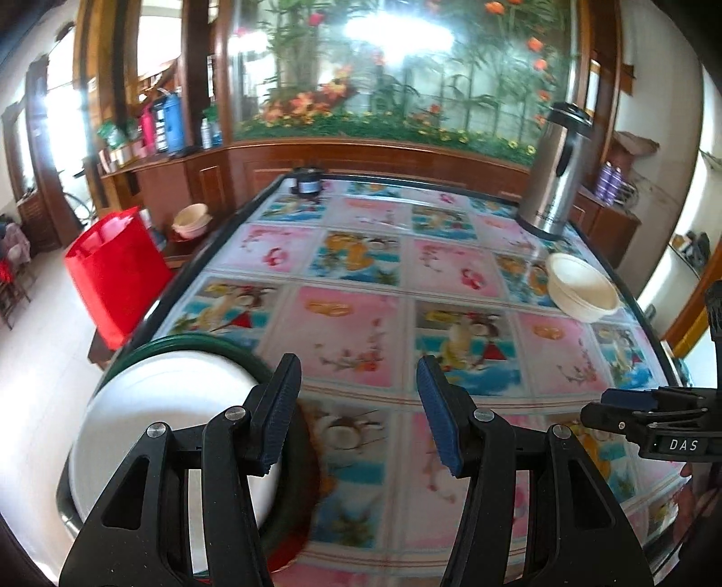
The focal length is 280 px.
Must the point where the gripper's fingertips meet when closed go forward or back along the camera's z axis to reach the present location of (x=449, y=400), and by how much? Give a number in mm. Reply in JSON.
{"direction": "back", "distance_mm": 46}

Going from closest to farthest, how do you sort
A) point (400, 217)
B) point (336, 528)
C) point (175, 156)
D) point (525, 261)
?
point (336, 528), point (525, 261), point (400, 217), point (175, 156)

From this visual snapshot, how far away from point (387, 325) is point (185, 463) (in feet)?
0.847

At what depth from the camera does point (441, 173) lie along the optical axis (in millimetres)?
1172

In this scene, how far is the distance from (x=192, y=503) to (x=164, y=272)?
0.653m

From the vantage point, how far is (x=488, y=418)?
72mm

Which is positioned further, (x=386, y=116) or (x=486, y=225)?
(x=386, y=116)

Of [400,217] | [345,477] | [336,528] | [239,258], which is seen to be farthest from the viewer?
[400,217]

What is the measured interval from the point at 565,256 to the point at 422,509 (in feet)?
1.400

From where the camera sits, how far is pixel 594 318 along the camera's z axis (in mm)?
288

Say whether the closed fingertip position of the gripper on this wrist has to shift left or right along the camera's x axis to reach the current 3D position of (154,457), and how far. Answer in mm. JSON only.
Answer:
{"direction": "left", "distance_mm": 55}

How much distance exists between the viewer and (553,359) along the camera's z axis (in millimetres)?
268

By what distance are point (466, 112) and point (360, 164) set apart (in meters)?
0.587

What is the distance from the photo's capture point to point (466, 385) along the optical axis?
249mm

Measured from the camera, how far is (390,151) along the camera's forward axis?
113.5cm

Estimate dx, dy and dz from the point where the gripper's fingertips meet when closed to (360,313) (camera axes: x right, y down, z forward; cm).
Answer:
(0.3, -1.5, 18.7)

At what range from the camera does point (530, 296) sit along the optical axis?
1.150 feet

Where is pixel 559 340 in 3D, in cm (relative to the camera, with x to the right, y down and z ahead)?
(26.3, 5.9, 29.0)

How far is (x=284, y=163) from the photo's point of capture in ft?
4.007

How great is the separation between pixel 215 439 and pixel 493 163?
1.403 meters

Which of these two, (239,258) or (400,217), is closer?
(239,258)

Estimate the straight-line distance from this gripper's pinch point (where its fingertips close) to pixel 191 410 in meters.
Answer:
0.132

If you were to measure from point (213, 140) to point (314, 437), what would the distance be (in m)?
1.503

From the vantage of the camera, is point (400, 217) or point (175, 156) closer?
point (400, 217)

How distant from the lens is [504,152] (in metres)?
1.105

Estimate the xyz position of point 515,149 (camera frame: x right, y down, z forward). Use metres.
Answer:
(0.788, -0.726, 1.089)

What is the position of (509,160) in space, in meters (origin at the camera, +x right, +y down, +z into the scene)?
(0.751, -0.670, 1.114)
